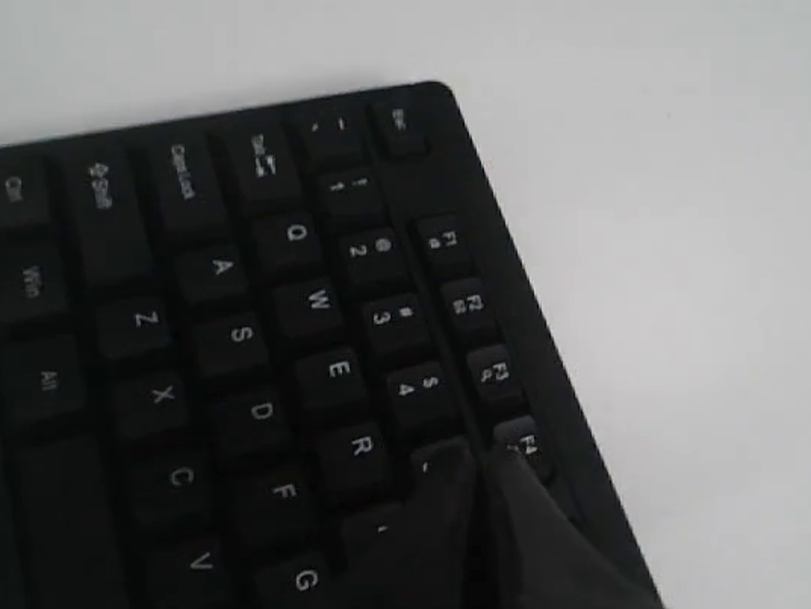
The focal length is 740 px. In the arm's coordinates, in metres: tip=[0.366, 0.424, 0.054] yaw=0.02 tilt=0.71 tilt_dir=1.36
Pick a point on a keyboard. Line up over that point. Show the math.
Keyboard: pixel (254, 306)
Spot straight below the gripper: (414, 559)
Error right in the image ≈ -0.043 m
Error up in the image ≈ 0.057 m
Image right, in the arm's axes = (cos(yaw), sin(yaw)) = (cos(0.02), sin(0.02)) = (1.000, 0.020)
Image up, in the arm's axes = (-sin(yaw), cos(yaw)) = (-0.020, 1.000)
Move = error right · image right + error up · image up = -0.043 · (1.000, 0.020) + 0.057 · (-0.020, 1.000) = (-0.044, 0.056) m
Target = tip + move = (0.366, 0.424) + (-0.044, 0.056) = (0.322, 0.480) m
Distance to move = √((-0.044)² + 0.056²) = 0.071 m
Lined up to begin with (within 0.02 m)? 0.071 ≥ 0.02, so no
